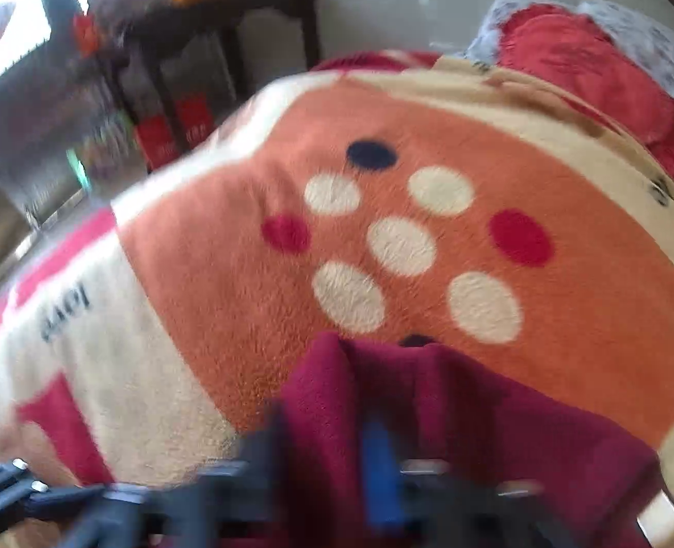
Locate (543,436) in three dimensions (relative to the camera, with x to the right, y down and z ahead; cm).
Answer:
(8.0, 5.7, 9.0)

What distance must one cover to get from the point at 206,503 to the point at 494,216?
0.538ft

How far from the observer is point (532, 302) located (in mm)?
123

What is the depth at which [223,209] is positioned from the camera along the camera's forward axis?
18.7 cm

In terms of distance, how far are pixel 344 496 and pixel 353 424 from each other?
2.2 centimetres

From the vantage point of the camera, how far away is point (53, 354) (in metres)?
0.141

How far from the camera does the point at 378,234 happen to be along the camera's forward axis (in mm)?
165

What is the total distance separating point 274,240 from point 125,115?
6.414 feet

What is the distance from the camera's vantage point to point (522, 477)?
8.7cm

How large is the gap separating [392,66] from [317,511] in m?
0.403

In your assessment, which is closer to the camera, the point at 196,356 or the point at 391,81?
the point at 196,356

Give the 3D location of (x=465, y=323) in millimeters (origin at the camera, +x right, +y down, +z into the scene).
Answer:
(57, 20, 132)

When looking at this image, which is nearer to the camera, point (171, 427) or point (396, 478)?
point (396, 478)

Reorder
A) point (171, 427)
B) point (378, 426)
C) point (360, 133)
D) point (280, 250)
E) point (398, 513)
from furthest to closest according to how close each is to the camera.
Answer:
point (360, 133) → point (280, 250) → point (171, 427) → point (378, 426) → point (398, 513)

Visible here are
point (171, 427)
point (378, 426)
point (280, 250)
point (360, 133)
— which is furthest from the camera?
point (360, 133)

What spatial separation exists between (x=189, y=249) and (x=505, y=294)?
6.60 inches

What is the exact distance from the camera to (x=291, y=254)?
166 millimetres

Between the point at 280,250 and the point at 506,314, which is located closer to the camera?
the point at 506,314

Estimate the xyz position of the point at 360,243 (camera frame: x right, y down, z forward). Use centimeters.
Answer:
(1.2, -1.6, 16.5)

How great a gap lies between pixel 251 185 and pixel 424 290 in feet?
0.429

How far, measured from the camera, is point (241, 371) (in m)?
0.135

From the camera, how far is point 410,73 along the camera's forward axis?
267 millimetres

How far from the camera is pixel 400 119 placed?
0.208m
